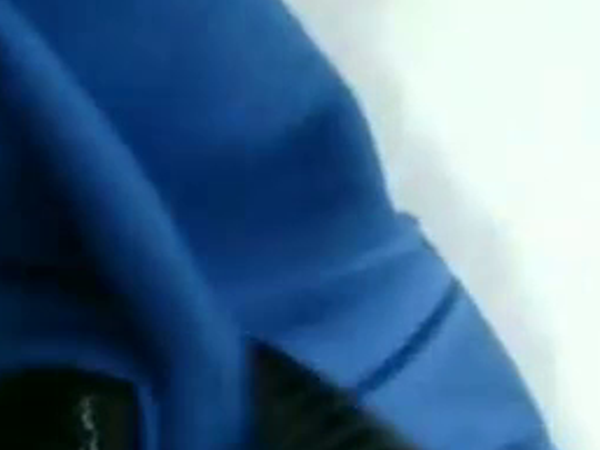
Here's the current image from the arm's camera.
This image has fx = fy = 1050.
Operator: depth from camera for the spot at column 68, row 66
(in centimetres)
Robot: 12.7 cm
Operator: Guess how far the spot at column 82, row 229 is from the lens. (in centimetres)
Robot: 13.0 cm
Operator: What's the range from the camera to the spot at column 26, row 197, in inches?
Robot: 5.1 in
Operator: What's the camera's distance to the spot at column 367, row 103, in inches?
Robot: 5.7 in
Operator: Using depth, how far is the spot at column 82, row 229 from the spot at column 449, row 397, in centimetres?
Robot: 5.8 cm
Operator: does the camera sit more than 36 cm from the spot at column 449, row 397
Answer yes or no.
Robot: No
